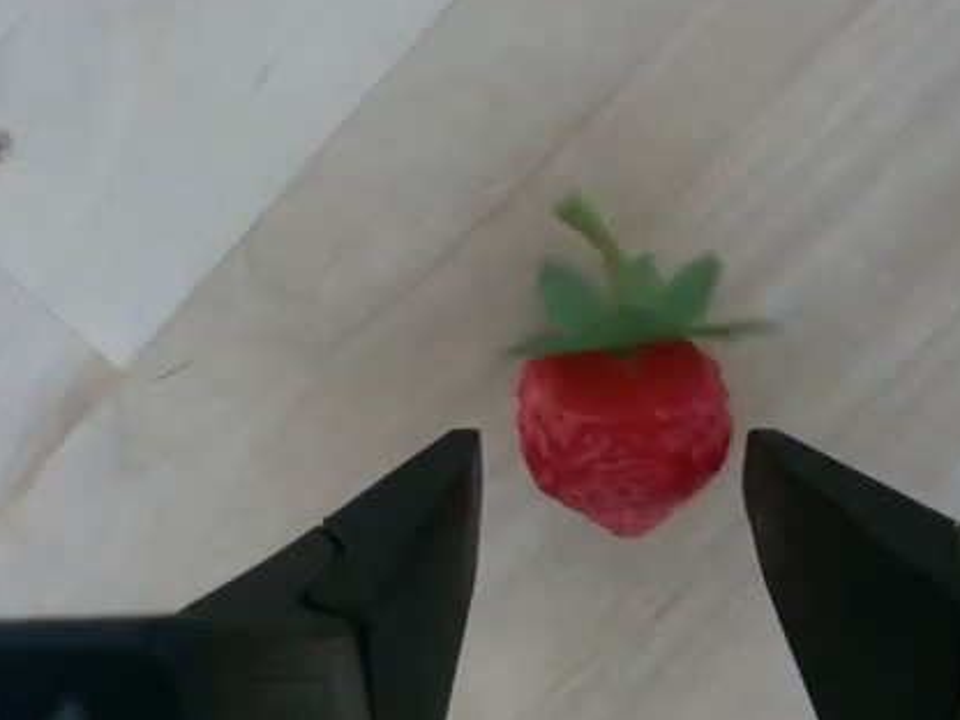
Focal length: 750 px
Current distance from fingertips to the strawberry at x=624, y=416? Looks like 1.2 cm.
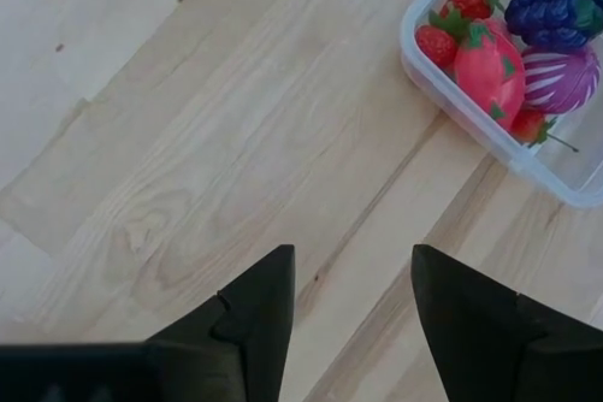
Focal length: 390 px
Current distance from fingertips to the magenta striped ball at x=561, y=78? Looks like 22.3 cm.
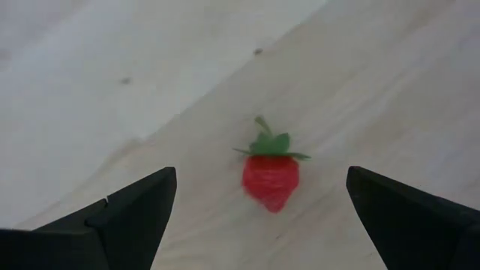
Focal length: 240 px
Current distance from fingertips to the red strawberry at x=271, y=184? Looks like 1.4 cm.
